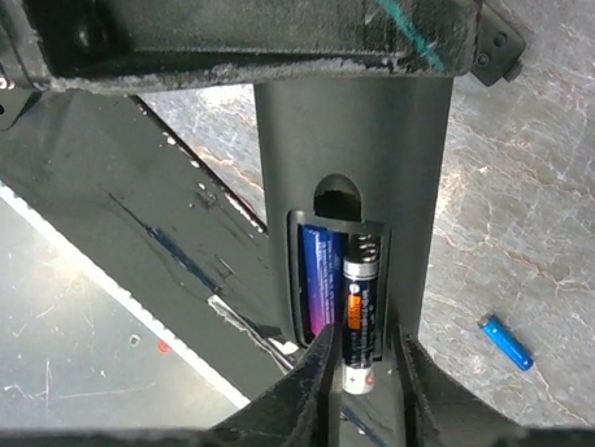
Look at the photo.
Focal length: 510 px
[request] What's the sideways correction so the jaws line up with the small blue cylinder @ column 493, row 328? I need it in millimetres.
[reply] Right by 78 millimetres.
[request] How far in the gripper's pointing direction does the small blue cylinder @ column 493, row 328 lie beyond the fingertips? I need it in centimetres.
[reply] Around 9.1 centimetres.
